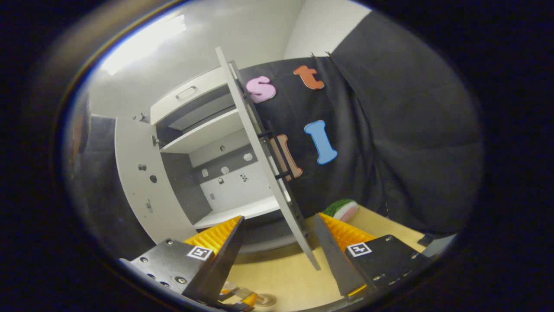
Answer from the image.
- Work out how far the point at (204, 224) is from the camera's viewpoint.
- Roughly 522 mm.
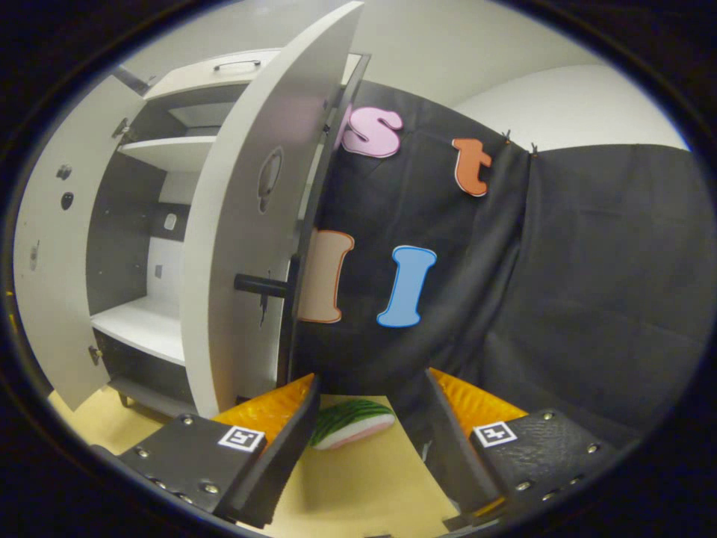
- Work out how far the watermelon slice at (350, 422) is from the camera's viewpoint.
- Roughly 531 mm.
